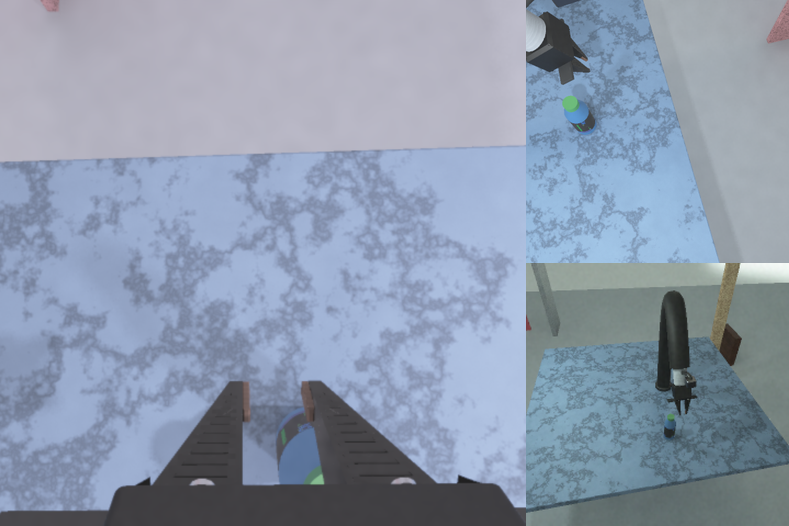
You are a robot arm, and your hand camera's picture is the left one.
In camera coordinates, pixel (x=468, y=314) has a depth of 346mm.
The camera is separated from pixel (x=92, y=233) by 356mm.
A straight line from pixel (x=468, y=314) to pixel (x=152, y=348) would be 229mm long.
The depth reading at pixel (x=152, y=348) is 343mm.
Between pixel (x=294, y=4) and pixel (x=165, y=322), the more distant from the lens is pixel (x=294, y=4).
